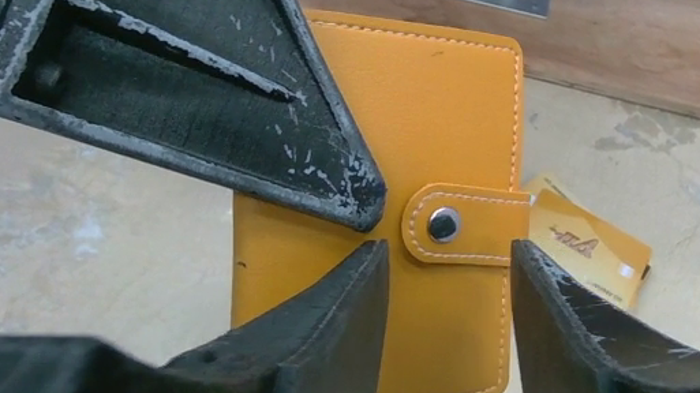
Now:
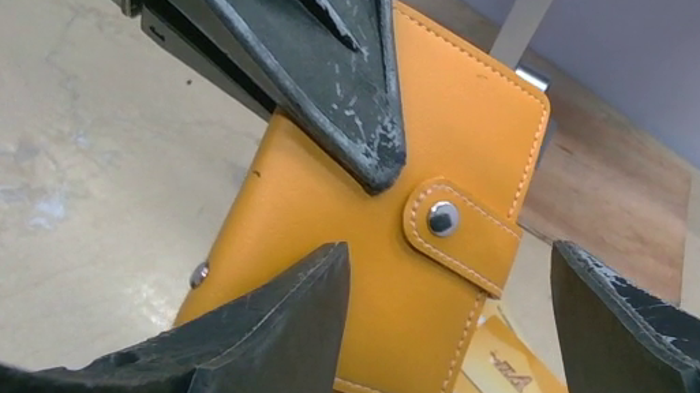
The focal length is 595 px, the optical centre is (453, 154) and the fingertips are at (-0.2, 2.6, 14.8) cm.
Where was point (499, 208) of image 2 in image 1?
[498, 185]
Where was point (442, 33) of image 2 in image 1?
[378, 24]
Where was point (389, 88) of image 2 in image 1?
[341, 123]
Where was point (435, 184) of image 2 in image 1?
[425, 196]
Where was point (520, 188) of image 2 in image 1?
[514, 152]
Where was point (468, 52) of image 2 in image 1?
[413, 32]
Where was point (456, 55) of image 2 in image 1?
[401, 41]
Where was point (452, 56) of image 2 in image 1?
[398, 45]
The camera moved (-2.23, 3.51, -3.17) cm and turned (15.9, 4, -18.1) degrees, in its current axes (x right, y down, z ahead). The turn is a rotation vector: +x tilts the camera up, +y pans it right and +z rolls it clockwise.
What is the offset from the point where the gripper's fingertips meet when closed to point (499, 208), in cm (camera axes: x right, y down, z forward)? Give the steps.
Match in image 1: (498, 185)
Lens distortion: small
With the camera's turn undone = (498, 185) rotated by (-15.9, -4, 18.1) degrees = (419, 361)
Shift in y = 361 - 208 = 153 px
Pixels from centre = 361 - 154 = 207 px
Depth = (focal length × move down - pixels from centre × move ahead) / shift = (595 × 3.51 - 207 × (-3.17)) / 153 = (2088.45 - (-656.19)) / 153 = 2744.64 / 153 = 17.9 cm
Right of the camera = (x - centre x) × depth / focal length = (499 - 453) × 17.9 / 595 = 1.4 cm
Down from the camera = (y - centre y) × depth / focal length = (208 - 154) × 17.9 / 595 = 1.6 cm
From the fingertips = (right, down, depth) - fingertips = (1.4, 1.6, 17.9) - (-0.2, 2.6, 14.8) = (1.6, -1.0, 3.1) cm
Between the fingers? no
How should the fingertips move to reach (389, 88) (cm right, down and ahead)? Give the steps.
Match in image 1: (341, 123)
Lens distortion: small
With the camera's turn undone = (341, 123) rotated by (-15.9, -4, 18.1) degrees = (285, 247)
Shift in y = 247 - 88 = 159 px
Pixels from centre = 247 - 154 = 93 px
Depth = (focal length × move down - pixels from centre × move ahead) / shift = (595 × 3.51 - 93 × (-3.17)) / 159 = (2088.45 - (-294.81)) / 159 = 2383.26 / 159 = 15.0 cm
Right of the camera = (x - centre x) × depth / focal length = (389 - 453) × 15.0 / 595 = -1.6 cm
Down from the camera = (y - centre y) × depth / focal length = (88 - 154) × 15.0 / 595 = -1.7 cm
From the fingertips = (right, down, depth) - fingertips = (-1.6, -1.7, 15.0) - (-0.2, 2.6, 14.8) = (-1.4, -4.3, 0.2) cm
Between the fingers? no
